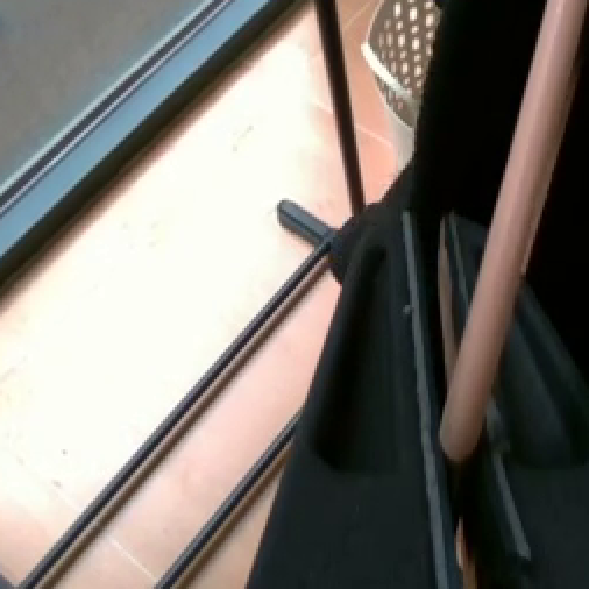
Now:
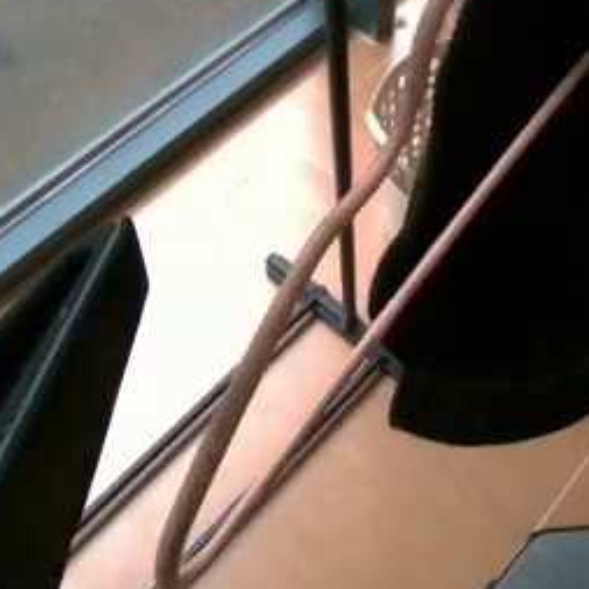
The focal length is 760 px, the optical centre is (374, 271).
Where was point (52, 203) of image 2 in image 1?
[57, 170]
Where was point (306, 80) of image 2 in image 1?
[302, 19]
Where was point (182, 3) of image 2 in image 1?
out of view
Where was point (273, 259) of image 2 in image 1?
[284, 205]
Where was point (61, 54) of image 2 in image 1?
[48, 16]
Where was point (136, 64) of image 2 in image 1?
[125, 19]
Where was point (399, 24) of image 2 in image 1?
out of view
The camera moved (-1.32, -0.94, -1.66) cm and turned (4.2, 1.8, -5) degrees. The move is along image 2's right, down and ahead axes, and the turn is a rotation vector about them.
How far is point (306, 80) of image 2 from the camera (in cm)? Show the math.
Match in image 1: (302, 19)
Lens distortion: small
Without the rotation = (302, 19) rotated by (-4.2, -1.8, 5) degrees = (299, 73)
Shift in x = 299 - 306 = -7 px, too small to triangulate
Depth ≈ 159.4 cm
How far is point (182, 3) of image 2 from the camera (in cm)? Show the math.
Match in image 1: out of view, so can't triangulate
Depth ≈ 138.7 cm
